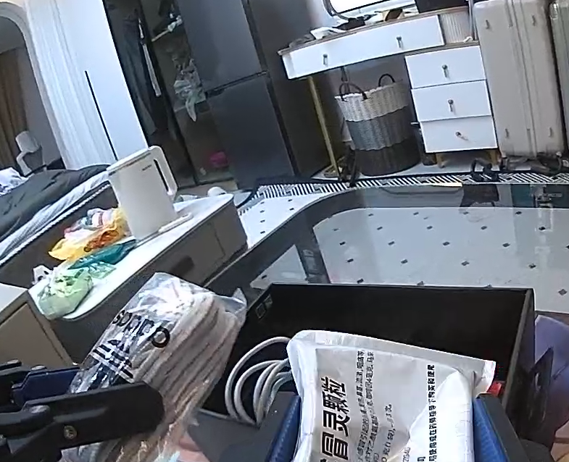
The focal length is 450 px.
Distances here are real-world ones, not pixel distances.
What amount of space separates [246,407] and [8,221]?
2.054m

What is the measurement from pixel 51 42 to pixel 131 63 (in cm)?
99.8

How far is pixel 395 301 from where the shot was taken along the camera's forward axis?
0.257 m

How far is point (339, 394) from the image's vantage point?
10.5cm

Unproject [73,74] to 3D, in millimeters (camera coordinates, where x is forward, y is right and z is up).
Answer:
(3316, -1835, 1351)

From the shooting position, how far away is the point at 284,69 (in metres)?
2.303

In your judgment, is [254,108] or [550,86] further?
[254,108]

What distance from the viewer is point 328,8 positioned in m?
2.277

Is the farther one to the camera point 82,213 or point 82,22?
point 82,22

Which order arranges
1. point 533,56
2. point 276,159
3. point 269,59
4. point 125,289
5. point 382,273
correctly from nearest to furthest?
point 382,273 < point 125,289 < point 533,56 < point 269,59 < point 276,159

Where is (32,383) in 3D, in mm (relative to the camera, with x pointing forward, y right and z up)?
(166, -115, -60)

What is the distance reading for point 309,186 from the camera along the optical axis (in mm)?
2358

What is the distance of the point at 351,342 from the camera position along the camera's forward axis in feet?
0.398

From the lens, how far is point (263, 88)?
2295 mm

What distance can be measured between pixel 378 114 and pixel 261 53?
714mm

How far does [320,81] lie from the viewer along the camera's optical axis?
7.754 ft

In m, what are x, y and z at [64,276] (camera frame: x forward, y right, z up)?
(0.956, -0.525, -0.086)

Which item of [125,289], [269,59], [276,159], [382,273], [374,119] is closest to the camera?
[382,273]

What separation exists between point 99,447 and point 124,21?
3.265m

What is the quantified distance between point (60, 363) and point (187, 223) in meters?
0.528

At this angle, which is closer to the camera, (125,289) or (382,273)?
(382,273)

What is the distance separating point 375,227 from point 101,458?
463 millimetres

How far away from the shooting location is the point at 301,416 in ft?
0.328
